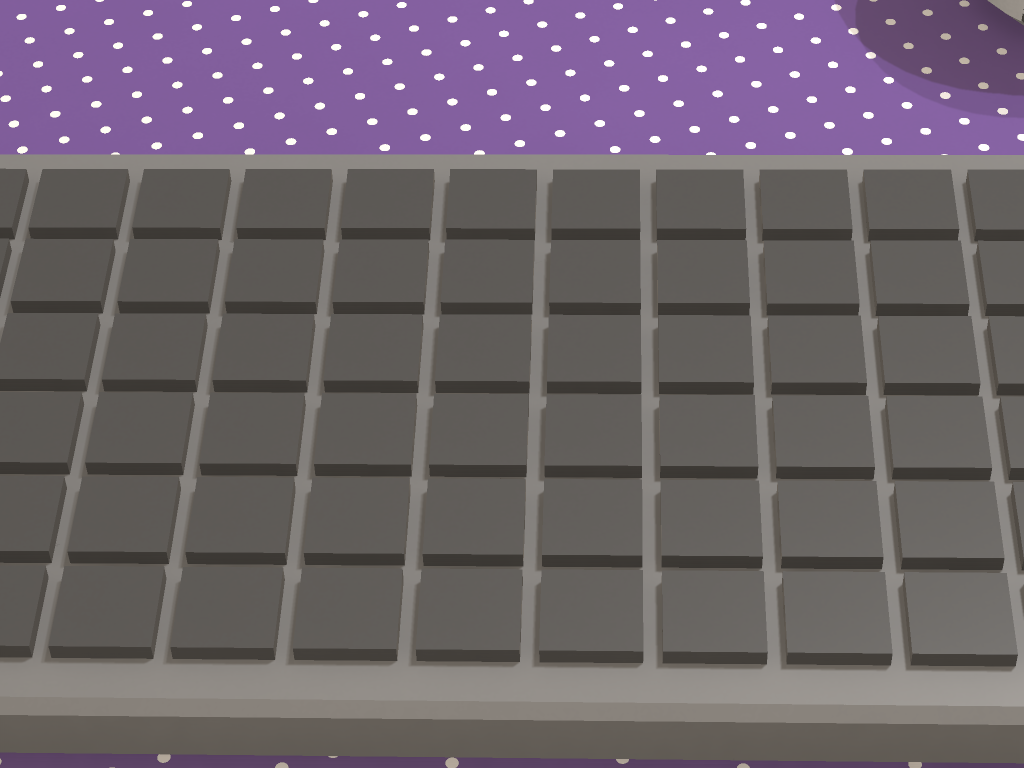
<question>What's the z-distance of pixel [503, 693] from the camera?</question>
<answer>377mm.</answer>
<question>I want to know how far pixel [241, 395] is from the camera.</question>
<answer>417mm.</answer>
<question>Tell me the distance between the camera and pixel [795, 398].</question>
<answer>413mm.</answer>
